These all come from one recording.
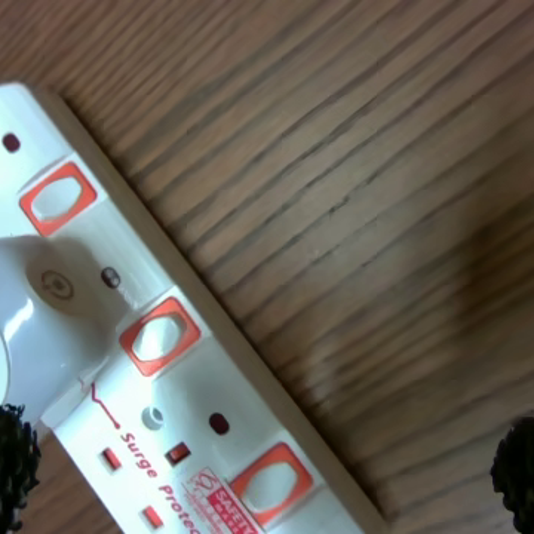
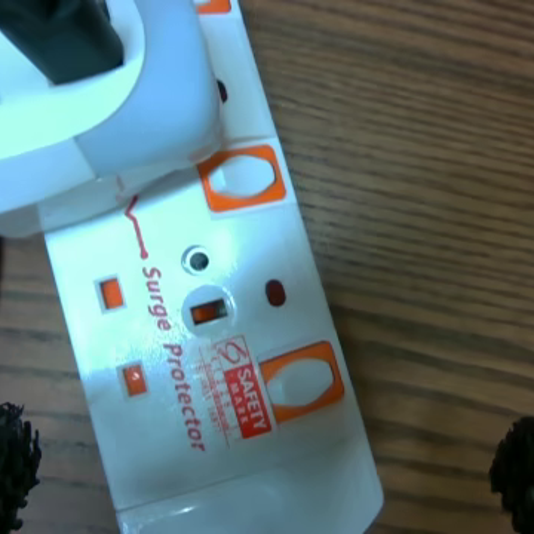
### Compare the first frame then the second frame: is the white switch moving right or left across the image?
right

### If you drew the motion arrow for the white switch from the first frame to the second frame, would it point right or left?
right

